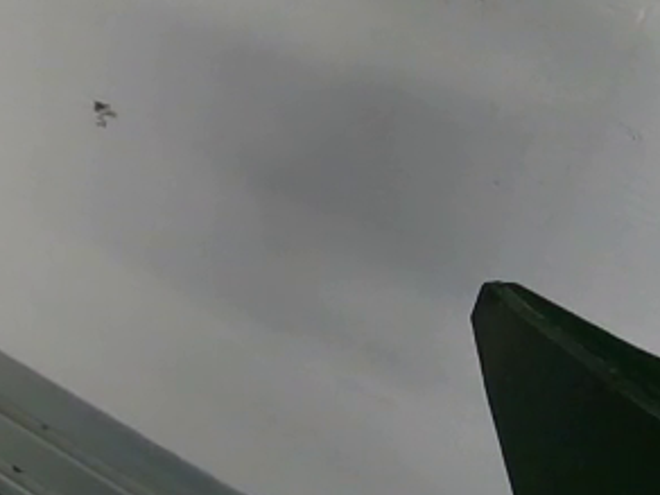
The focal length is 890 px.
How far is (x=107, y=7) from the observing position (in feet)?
0.992

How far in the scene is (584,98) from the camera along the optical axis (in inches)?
10.43

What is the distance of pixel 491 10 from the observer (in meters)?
0.265

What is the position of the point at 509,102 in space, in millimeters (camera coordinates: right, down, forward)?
(53, -44, 271)

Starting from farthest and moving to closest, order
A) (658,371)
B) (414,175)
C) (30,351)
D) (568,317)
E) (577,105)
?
(30,351) > (414,175) > (577,105) > (568,317) > (658,371)

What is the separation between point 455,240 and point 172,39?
0.116 m

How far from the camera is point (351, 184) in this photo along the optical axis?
293 mm

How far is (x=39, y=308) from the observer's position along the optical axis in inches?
13.69

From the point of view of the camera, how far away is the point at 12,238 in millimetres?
342

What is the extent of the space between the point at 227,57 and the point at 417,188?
0.077 meters

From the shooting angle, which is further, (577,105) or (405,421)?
(405,421)

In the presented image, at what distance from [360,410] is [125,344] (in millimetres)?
93

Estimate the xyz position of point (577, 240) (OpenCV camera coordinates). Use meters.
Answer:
(0.073, -0.003, 0.277)

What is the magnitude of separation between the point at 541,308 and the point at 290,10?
0.583 ft

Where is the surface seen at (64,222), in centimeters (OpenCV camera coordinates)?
(-10.2, -0.9, 33.2)

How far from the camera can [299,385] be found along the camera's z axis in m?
0.320

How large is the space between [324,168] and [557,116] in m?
0.075

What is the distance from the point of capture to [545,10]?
10.27 inches

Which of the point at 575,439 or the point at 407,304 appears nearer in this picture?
the point at 575,439

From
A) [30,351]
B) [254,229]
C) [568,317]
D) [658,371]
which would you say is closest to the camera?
[658,371]

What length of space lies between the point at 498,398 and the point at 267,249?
0.173 metres

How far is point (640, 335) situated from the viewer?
279 mm
